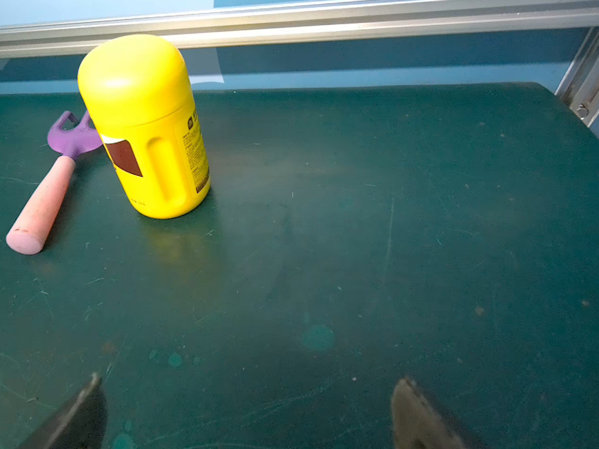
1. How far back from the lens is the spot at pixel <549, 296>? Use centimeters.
Roughly 23.0 cm.
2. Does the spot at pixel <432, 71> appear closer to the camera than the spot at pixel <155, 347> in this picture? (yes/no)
No
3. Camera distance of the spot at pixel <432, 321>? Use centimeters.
About 21.3 cm.
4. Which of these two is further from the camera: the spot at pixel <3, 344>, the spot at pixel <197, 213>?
Farther: the spot at pixel <197, 213>
